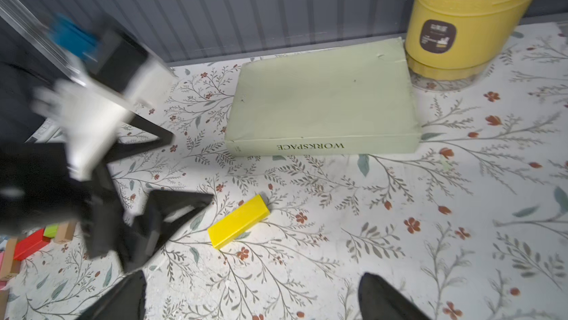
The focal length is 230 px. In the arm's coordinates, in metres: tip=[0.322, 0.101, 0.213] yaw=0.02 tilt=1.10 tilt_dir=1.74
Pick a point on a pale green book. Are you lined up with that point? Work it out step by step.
Pale green book: pixel (323, 98)
Spot straight below the gripper: (305, 314)
Offset right in the image ≈ 0.062 m
Offset up in the image ≈ 0.255 m
Image right, in the arm's axes = (cos(yaw), sin(yaw)) = (cos(0.02), sin(0.02)) = (1.000, 0.020)
Image up, in the arm's axes = (-sin(yaw), cos(yaw)) = (-0.020, 1.000)
Move = offset right × image right + offset up × image up = 0.062 × (1.000, 0.020) + 0.255 × (-0.020, 1.000) = (0.057, 0.256) m
Goal = tip + move = (0.322, 0.101) + (0.057, 0.256) = (0.379, 0.357) m
Distance to move = √(0.057² + 0.256²) = 0.262 m
Lined up (within 0.02 m)? 0.262 ≥ 0.02, so no
